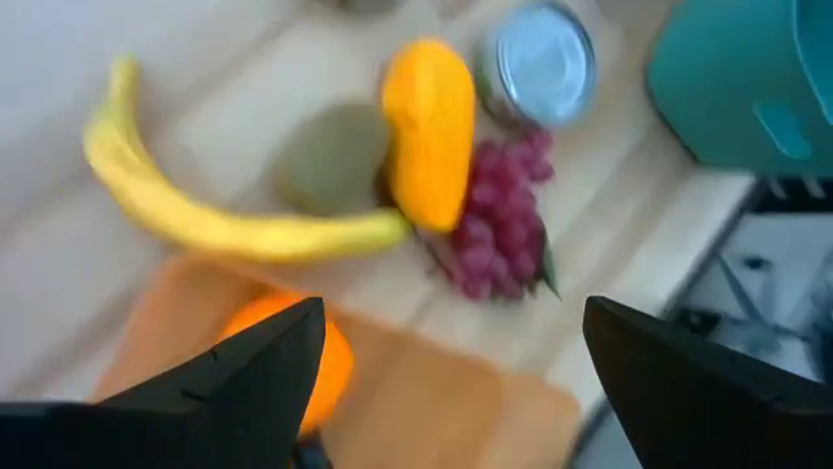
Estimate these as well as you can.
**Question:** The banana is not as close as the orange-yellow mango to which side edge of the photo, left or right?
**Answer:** right

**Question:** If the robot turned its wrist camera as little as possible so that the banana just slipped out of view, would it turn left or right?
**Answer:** right

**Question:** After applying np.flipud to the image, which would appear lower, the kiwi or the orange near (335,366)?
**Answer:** the kiwi

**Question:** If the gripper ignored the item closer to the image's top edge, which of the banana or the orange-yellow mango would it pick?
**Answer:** the banana

